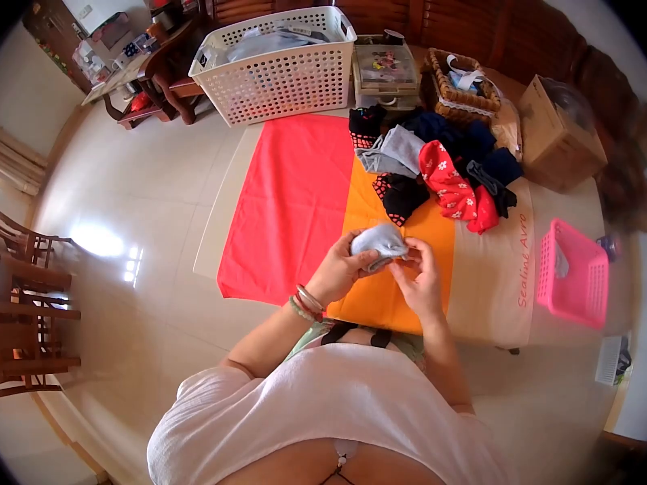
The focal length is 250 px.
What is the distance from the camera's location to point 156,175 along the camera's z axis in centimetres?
120.1

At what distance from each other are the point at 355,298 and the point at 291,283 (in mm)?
121

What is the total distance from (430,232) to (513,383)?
73.3 cm

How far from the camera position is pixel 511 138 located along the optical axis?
426 mm

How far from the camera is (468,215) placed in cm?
43.7

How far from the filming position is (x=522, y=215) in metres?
0.453

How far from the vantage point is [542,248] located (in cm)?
40.7

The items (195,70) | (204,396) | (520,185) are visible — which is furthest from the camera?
(520,185)

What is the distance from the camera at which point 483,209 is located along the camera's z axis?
1.341 feet

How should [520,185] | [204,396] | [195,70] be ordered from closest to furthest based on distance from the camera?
[204,396]
[195,70]
[520,185]

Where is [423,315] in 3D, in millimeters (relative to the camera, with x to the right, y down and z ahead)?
(155, 112, 349)

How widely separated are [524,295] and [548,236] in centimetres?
14.8

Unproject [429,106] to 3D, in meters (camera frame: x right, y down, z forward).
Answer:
(0.261, -0.336, 0.503)

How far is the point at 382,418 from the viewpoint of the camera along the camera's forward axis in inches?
7.80

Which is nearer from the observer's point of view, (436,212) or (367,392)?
(367,392)

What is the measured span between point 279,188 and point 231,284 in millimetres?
219

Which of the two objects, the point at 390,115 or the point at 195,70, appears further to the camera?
the point at 390,115

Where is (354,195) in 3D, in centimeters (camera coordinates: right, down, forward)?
(6.3, -9.5, 49.1)

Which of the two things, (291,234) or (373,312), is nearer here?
(373,312)

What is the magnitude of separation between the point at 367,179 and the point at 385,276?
0.661 ft

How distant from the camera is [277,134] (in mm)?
539

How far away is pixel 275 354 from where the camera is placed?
1.156 feet

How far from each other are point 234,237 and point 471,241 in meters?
0.491
